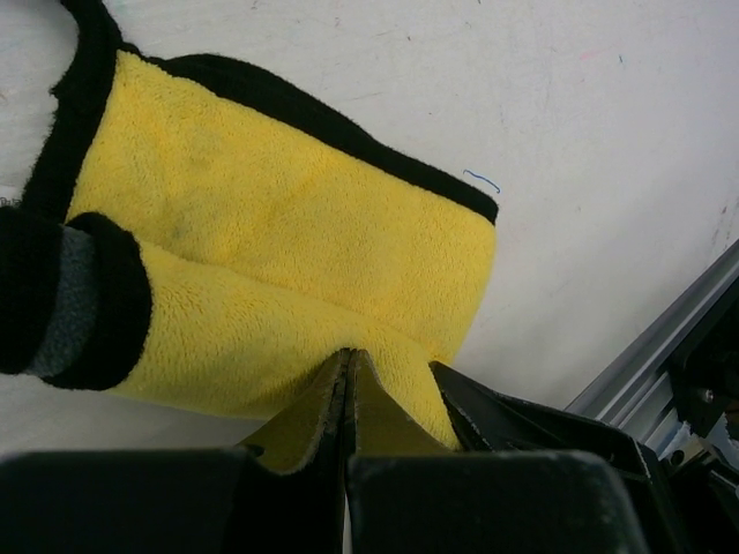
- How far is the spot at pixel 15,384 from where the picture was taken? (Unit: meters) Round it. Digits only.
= 0.12
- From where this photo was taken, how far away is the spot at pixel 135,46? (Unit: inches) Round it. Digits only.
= 5
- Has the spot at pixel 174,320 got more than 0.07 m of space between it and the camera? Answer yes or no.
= yes
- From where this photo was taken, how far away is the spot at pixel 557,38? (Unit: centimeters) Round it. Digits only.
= 22
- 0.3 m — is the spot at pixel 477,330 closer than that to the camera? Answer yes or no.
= yes
